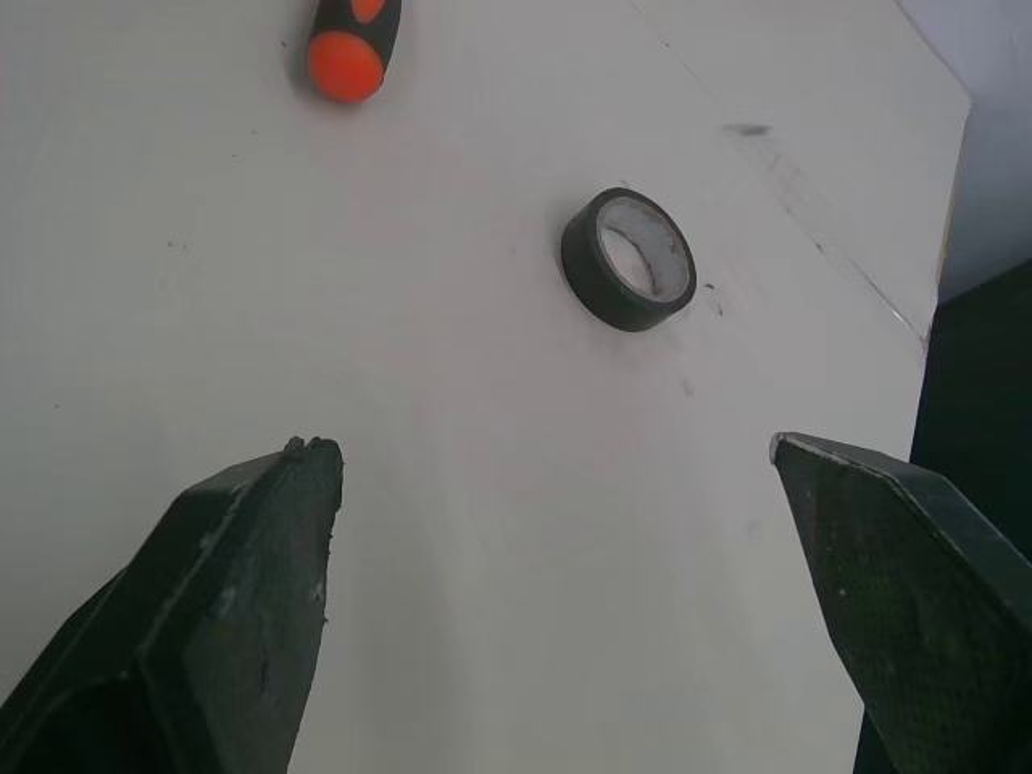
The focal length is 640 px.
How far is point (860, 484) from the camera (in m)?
0.08
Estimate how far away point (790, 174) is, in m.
0.34
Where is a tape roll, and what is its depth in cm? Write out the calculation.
Position in the image: (621, 210)
Edges: (584, 208), (670, 315)
Size in the image = sqrt((670 - 584)**2 + (315 - 208)**2) = 137 px
Physical size ~ 4.8 cm
Depth = focal length * physical size / size in the image = 640 * 4.8 / 137 = 22.4 cm
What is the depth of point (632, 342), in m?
0.23
